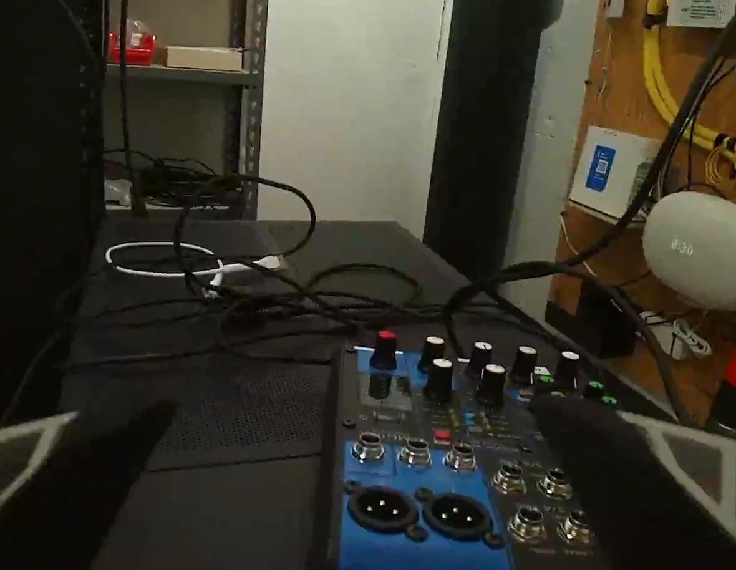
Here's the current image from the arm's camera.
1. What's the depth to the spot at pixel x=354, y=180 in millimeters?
Approx. 1967 millimeters
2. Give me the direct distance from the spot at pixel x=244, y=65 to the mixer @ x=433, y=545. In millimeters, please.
Approx. 1497 millimeters
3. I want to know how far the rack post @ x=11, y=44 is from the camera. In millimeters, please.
Approx. 439 millimeters
